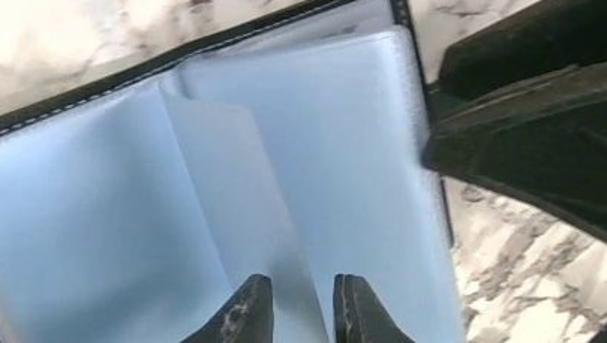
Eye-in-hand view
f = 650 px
Measured from the camera, point (269,198) is 15.2 cm away.
The distance separating point (45,114) and point (394,15) is roughly 11.2 cm.
From point (269,198) to point (56,186) it is 5.3 cm.
The distance of point (165,276) from point (288,90) is about 6.4 cm.
The z-distance from the camera to point (165,276) is 17.9 cm.
Point (394,15) is at a depth of 21.2 cm.
In this image, the depth of point (45,114) is roughly 15.8 cm.
In this image, the depth of point (288,90) is roughly 15.3 cm.
